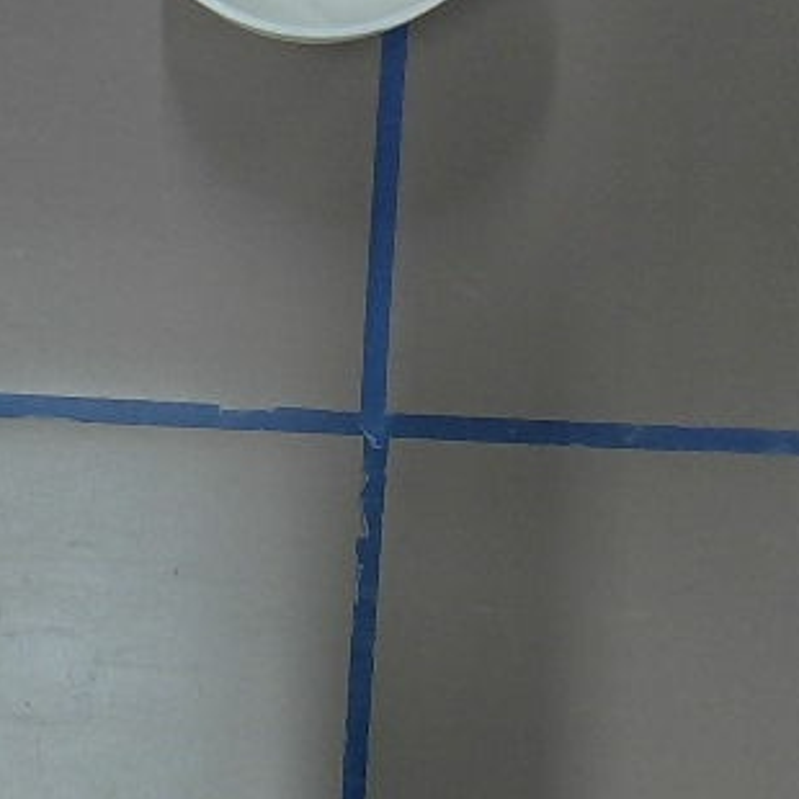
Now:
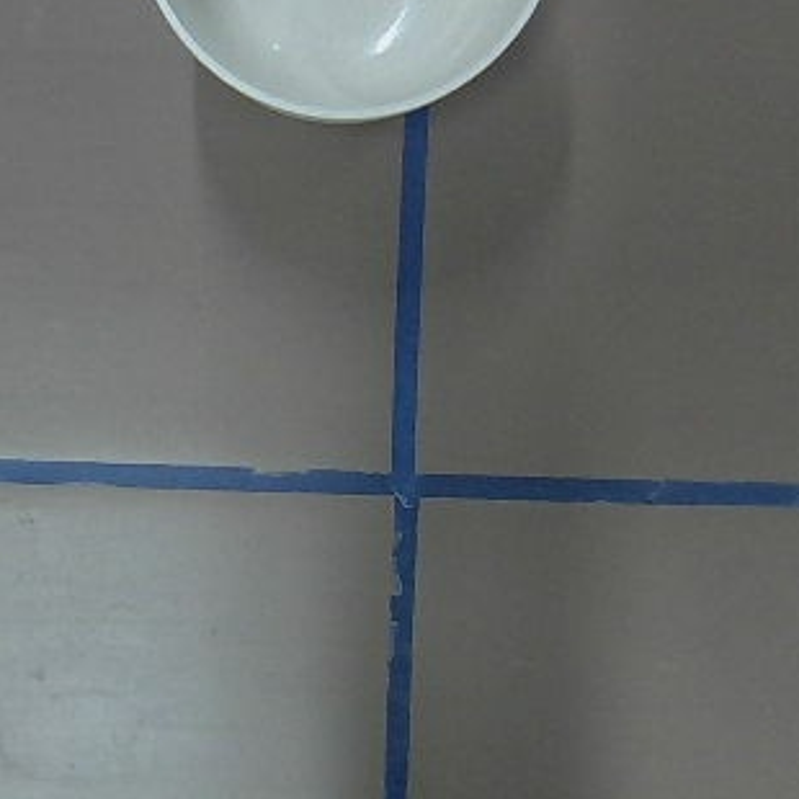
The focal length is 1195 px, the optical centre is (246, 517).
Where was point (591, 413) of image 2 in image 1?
[566, 354]
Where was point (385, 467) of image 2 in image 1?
[354, 406]
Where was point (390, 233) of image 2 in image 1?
[363, 161]
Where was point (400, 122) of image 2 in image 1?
[376, 43]
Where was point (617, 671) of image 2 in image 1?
[585, 618]
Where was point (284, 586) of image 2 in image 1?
[248, 526]
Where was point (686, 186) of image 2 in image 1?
[672, 118]
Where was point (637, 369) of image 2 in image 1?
[615, 309]
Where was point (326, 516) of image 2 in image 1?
[291, 455]
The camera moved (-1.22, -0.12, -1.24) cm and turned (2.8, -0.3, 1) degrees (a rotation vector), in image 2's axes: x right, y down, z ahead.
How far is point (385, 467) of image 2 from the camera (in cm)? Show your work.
In image 1: (354, 406)
Lens distortion: small
Without the rotation = (354, 406) rotated by (-2.8, 0.3, -1) degrees = (358, 463)
Disparity in x = 358 - 385 = -27 px
Pixels from centre = 358 - 246 = 112 px
Depth = (focal length * move right - pixels from centre * move ahead) / disparity = (1195 * (-1.22) - 112 * (-1.24)) / (-27) = (-1457.9 - (-138.88)) / (-27) = -1319.02 / (-27) = 48.9 cm
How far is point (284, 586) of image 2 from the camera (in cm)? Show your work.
In image 1: (248, 526)
Lens distortion: small
Without the rotation = (248, 526) rotated by (-2.8, 0.3, -1) degrees = (255, 584)
Disparity in x = 255 - 284 = -29 px
Pixels from centre = 255 - 246 = 9 px
Depth = (focal length * move right - pixels from centre * move ahead) / disparity = (1195 * (-1.22) - 9 * (-1.24)) / (-29) = (-1457.9 - (-11.16)) / (-29) = -1446.74 / (-29) = 49.9 cm
